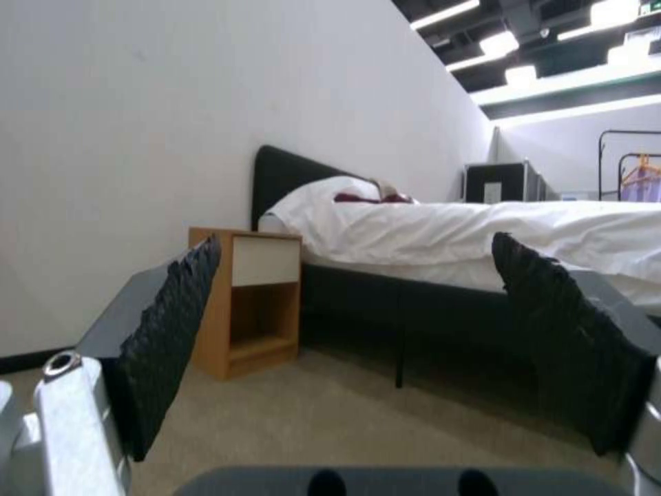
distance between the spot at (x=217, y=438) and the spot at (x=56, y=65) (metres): 1.20
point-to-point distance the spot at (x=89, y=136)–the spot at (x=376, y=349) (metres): 1.50
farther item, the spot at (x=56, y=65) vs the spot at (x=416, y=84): spot at (x=416, y=84)
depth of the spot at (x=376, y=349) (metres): 1.81
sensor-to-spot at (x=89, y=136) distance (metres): 1.34
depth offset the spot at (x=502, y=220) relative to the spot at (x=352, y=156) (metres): -1.49
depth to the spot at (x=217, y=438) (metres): 0.91
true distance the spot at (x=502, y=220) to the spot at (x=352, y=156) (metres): 1.61
